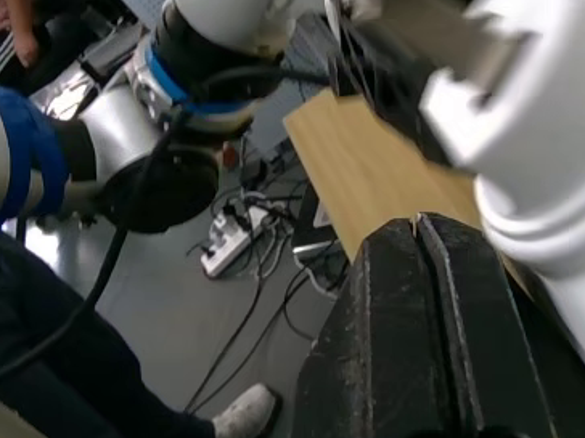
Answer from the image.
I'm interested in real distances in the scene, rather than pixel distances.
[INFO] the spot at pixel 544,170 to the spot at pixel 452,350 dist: 21 mm.
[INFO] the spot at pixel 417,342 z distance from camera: 64 mm.
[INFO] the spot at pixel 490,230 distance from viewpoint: 73 mm.
